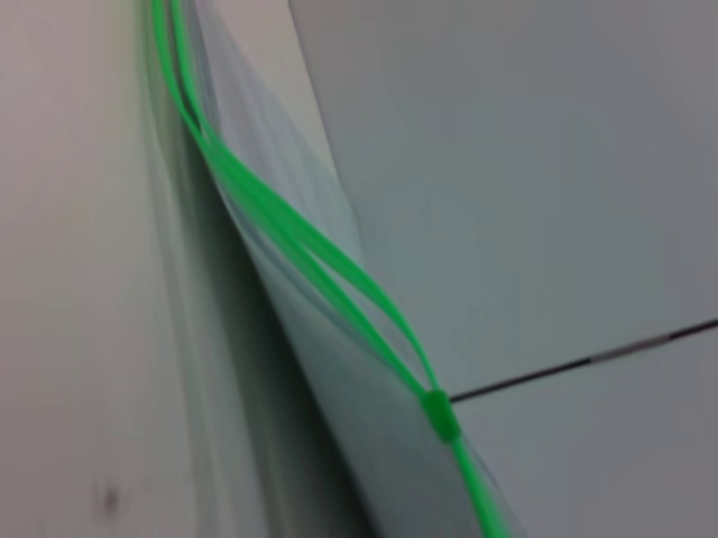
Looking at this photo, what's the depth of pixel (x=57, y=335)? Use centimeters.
17.5

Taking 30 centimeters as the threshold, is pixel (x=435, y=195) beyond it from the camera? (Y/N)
Y

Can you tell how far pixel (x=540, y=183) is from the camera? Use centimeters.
45.1

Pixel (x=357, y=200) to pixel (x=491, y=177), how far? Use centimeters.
10.6

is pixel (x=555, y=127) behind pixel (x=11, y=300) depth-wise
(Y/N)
Y

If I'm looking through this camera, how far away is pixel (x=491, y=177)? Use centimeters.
46.6

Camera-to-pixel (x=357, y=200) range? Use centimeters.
51.5

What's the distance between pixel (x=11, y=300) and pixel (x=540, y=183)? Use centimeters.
35.6

